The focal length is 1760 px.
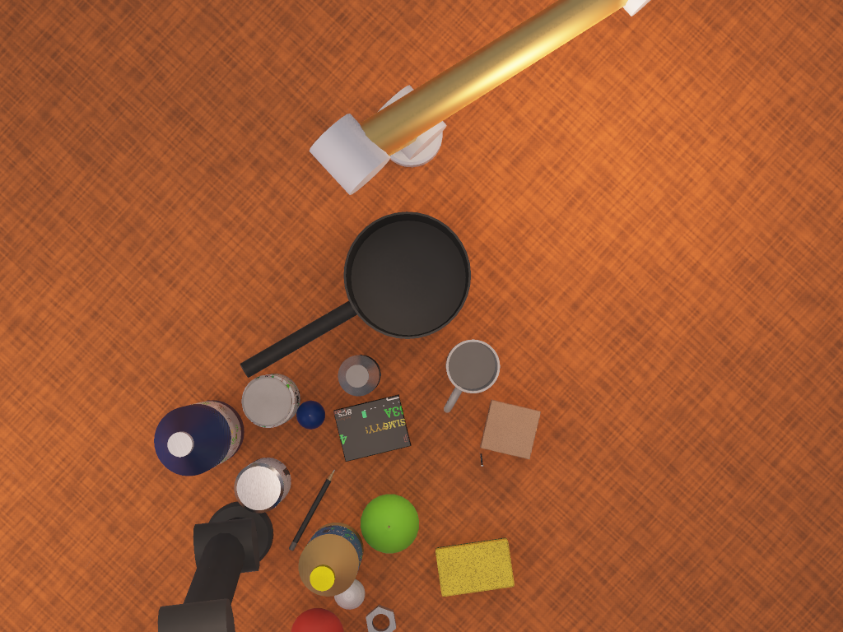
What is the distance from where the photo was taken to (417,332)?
2.43 meters

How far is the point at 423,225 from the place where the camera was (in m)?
2.44

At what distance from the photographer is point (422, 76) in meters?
2.44

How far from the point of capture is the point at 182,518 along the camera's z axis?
2.44 m

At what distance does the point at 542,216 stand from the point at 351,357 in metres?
0.34

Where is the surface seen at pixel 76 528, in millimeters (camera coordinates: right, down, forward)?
(-479, 295, 2437)

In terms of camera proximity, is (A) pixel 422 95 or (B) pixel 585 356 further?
(B) pixel 585 356

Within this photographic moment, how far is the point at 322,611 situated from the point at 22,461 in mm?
466

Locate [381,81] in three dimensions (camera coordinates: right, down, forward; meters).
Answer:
(-0.055, -0.325, 2.443)

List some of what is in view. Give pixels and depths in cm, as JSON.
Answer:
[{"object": "mug", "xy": [471, 369], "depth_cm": 243.2}, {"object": "ball", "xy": [351, 596], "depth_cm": 239.0}]

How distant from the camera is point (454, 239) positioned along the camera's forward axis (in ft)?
7.81

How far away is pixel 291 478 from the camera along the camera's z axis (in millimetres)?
2436

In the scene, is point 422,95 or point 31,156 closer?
point 422,95

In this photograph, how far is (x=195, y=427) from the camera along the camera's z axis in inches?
85.28

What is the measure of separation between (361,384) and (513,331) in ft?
0.82

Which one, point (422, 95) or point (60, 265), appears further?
point (60, 265)

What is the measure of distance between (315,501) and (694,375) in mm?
552

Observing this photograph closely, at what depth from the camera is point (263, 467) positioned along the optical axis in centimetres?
231.4
